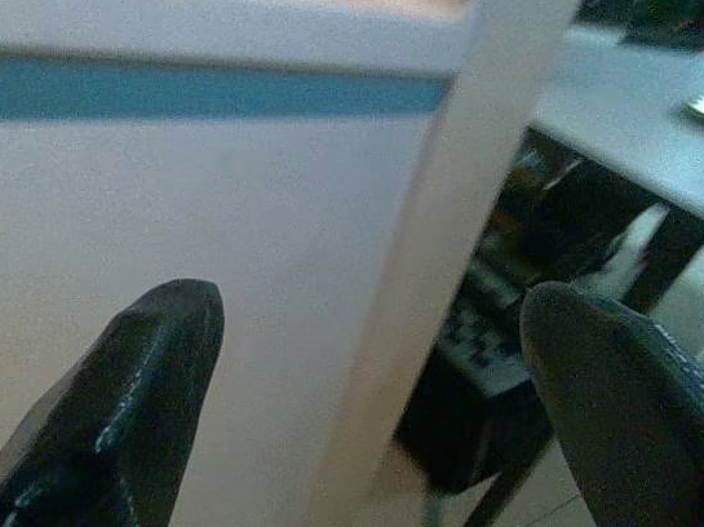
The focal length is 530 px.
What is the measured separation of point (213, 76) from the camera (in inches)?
11.53

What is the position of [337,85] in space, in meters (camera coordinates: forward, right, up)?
(0.342, -0.010, 0.118)

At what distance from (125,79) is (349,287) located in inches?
10.43

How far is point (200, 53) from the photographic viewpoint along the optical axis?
0.272m

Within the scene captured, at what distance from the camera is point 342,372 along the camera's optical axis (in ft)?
1.796

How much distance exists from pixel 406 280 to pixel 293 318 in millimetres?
120

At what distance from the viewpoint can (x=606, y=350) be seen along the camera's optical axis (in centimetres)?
7.9

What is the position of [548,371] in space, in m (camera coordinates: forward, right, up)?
(0.095, 0.035, -0.019)

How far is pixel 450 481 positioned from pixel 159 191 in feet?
2.744

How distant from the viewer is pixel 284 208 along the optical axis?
0.381 m

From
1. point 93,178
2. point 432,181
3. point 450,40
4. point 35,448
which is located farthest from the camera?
point 432,181

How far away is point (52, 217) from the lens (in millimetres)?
293

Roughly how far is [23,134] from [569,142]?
0.498m

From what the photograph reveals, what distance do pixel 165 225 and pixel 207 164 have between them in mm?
50

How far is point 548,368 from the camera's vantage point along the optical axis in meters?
0.095

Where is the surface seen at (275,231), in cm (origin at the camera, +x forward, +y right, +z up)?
(38.9, -5.7, 2.4)

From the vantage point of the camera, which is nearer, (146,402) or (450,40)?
(146,402)

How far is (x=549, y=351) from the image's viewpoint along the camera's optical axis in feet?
0.314

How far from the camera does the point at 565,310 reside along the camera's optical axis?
0.091 metres

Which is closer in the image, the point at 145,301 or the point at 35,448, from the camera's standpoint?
the point at 35,448

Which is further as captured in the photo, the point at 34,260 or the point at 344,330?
the point at 344,330

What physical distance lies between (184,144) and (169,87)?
0.123 feet

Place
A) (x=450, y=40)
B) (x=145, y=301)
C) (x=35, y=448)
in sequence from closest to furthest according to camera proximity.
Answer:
(x=35, y=448)
(x=145, y=301)
(x=450, y=40)
